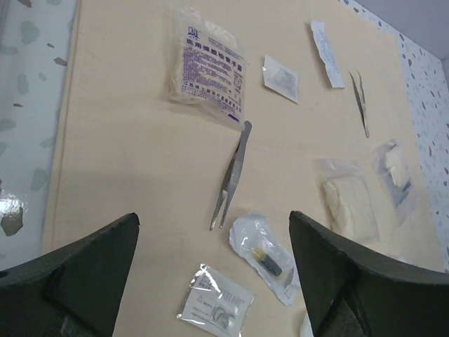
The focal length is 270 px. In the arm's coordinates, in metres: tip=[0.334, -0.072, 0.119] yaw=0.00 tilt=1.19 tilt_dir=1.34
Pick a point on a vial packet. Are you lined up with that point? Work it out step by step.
Vial packet: at (270, 256)
Going straight down, the gripper lands at: (155, 229)
Offset right in the picture ≈ 0.125 m
Offset up in the picture ≈ -0.023 m
Picture right, in the arm's axes = (cos(yaw), sin(yaw)) = (cos(0.00), sin(0.00)) = (1.000, 0.000)
Picture up, in the arm's axes = (-sin(yaw), cos(yaw)) = (0.000, 1.000)
Move = offset right × picture right + offset up × picture up = 0.125 × (1.000, 0.000) + (-0.023) × (0.000, 1.000) = (0.125, -0.023) m
Target = tip + move = (0.334, -0.072) + (0.125, -0.023) = (0.459, -0.095) m
Length of the move = √(0.125² + (-0.023)²) = 0.127 m
Lined up (within 0.02 m)? 0.127 ≥ 0.02, so no
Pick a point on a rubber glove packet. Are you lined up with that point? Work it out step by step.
Rubber glove packet: at (208, 67)
Going straight down, the gripper lands at: (155, 229)
Offset right in the picture ≈ 0.033 m
Offset up in the picture ≈ 0.161 m
Picture right, in the arm's axes = (cos(yaw), sin(yaw)) = (cos(0.00), sin(0.00)) = (1.000, 0.000)
Picture up, in the arm's axes = (-sin(yaw), cos(yaw)) = (0.000, 1.000)
Move = offset right × picture right + offset up × picture up = 0.033 × (1.000, 0.000) + 0.161 × (0.000, 1.000) = (0.033, 0.161) m
Target = tip + move = (0.334, -0.072) + (0.033, 0.161) = (0.367, 0.089) m
Length of the move = √(0.033² + 0.161²) = 0.164 m
Lined up (within 0.02 m)? 0.164 ≥ 0.02, so no
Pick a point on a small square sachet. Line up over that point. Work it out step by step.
Small square sachet: at (281, 77)
Going straight down, the gripper lands at: (155, 229)
Offset right in the picture ≈ 0.154 m
Offset up in the picture ≈ 0.207 m
Picture right, in the arm's axes = (cos(yaw), sin(yaw)) = (cos(0.00), sin(0.00)) = (1.000, 0.000)
Picture up, in the arm's axes = (-sin(yaw), cos(yaw)) = (0.000, 1.000)
Move = offset right × picture right + offset up × picture up = 0.154 × (1.000, 0.000) + 0.207 × (0.000, 1.000) = (0.154, 0.207) m
Target = tip + move = (0.334, -0.072) + (0.154, 0.207) = (0.488, 0.135) m
Length of the move = √(0.154² + 0.207²) = 0.258 m
Lined up already (within 0.02 m)? 0.258 ≥ 0.02, so no
